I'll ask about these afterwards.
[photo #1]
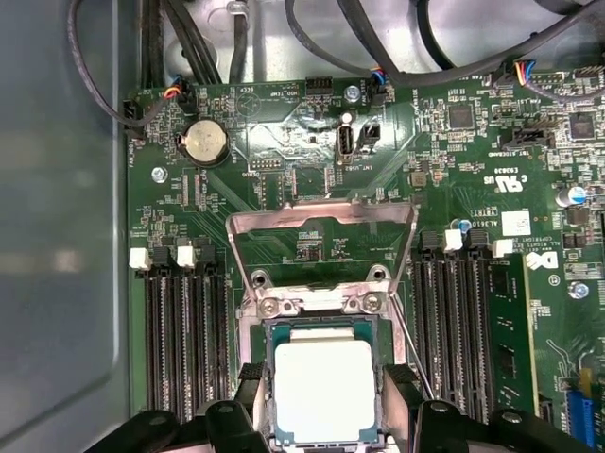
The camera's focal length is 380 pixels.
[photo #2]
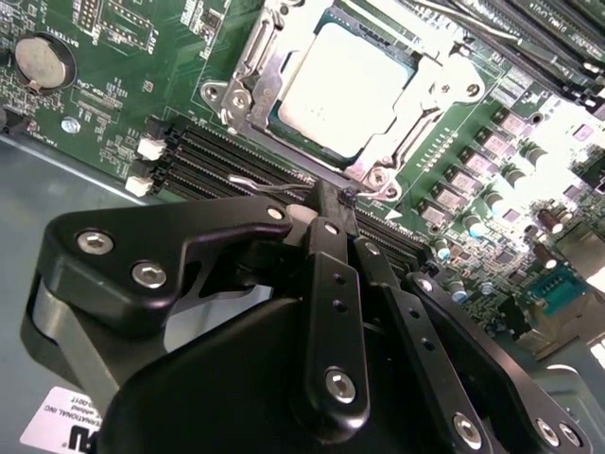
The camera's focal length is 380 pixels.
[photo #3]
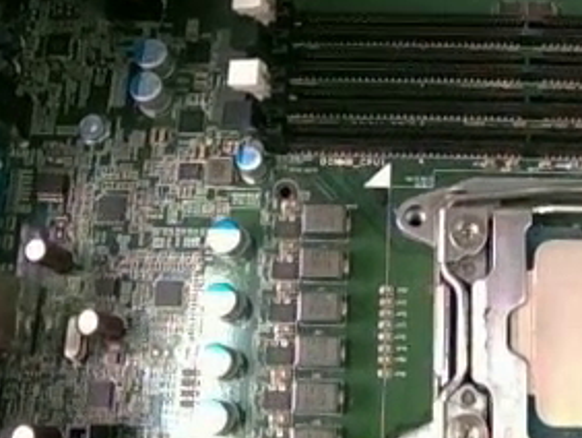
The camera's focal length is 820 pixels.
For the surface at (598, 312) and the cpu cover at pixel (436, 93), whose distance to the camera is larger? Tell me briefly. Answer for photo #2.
The farther one is the surface at (598, 312).
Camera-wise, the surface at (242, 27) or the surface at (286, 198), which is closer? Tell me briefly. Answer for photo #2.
The surface at (242, 27) is the nearer one.
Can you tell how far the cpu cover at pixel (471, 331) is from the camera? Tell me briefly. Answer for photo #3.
18.4cm, roughly.
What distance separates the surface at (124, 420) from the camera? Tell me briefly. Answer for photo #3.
About 19.7cm from the camera.
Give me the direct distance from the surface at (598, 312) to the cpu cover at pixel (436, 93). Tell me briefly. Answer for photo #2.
That's roughly 13.7cm.
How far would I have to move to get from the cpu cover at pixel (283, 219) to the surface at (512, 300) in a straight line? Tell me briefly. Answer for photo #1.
That's roughly 10.3cm.
